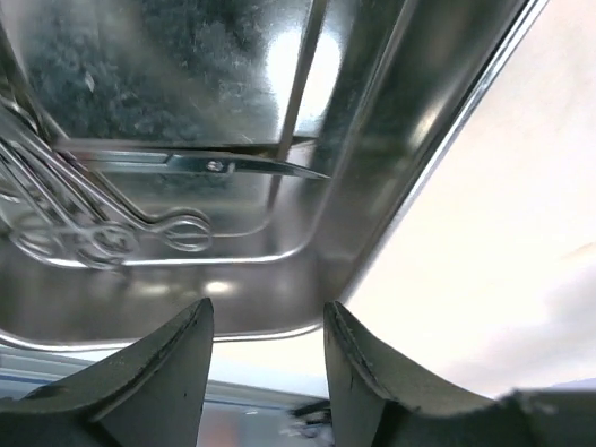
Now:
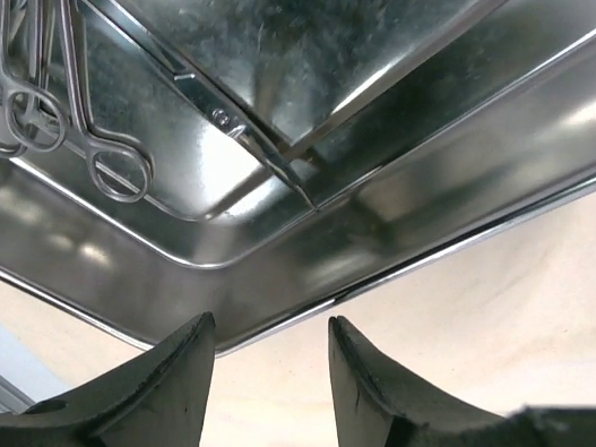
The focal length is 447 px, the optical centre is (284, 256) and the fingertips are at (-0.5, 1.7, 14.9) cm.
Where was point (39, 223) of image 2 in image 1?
[169, 289]
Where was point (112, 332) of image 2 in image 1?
[253, 336]
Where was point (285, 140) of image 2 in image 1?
[270, 146]
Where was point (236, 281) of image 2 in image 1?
[319, 247]
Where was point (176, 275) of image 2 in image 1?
[276, 269]
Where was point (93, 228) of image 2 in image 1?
[201, 273]
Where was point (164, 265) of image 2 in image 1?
[263, 268]
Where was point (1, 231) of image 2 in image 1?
[149, 310]
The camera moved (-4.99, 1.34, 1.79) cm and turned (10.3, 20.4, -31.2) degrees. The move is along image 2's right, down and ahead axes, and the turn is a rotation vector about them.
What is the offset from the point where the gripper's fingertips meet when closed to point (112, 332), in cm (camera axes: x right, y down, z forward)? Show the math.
Match in image 1: (253, 336)
Lens distortion: small
Corrected for the turn = (253, 336) rotated by (-10.3, -20.4, 31.2) degrees = (15, 353)
Parallax in x = 15 - 112 = -97 px
Pixels from centre = 15 - 284 = -269 px
Depth = (focal length × move right - pixels from centre × move ahead) / parallax = (447 × (-4.99) - (-269) × 1.79) / (-97) = (-2230.53 - (-481.51)) / (-97) = -1749.02 / (-97) = 18.0 cm
Right of the camera = (x - centre x) × depth / focal length = (112 - 284) × 18.0 / 447 = -6.9 cm
Down from the camera = (y - centre y) × depth / focal length = (332 - 256) × 18.0 / 447 = 3.1 cm
From the fingertips = (right, down, depth) - fingertips = (-6.9, 3.1, 18.0) - (-0.5, 1.7, 14.9) = (-6.4, 1.4, 3.1) cm
Is that point where the fingertips would close? no
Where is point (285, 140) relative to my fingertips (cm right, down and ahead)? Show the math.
Match in image 1: (270, 146)
Lens distortion: small
Corrected for the turn = (270, 146) rotated by (-10.3, -20.4, 31.2) degrees = (154, 187)
Parallax in x = 154 - 285 = -131 px
Pixels from centre = 154 - 284 = -130 px
Depth = (focal length × move right - pixels from centre × move ahead) / parallax = (447 × (-4.99) - (-130) × 1.79) / (-131) = (-2230.53 - (-232.7)) / (-131) = -1997.83 / (-131) = 15.3 cm
Right of the camera = (x - centre x) × depth / focal length = (285 - 284) × 15.3 / 447 = 0.0 cm
Down from the camera = (y - centre y) × depth / focal length = (140 - 256) × 15.3 / 447 = -4.0 cm
From the fingertips = (right, down, depth) - fingertips = (0.0, -4.0, 15.3) - (-0.5, 1.7, 14.9) = (0.5, -5.7, 0.4) cm
Is that point where the fingertips would close? no
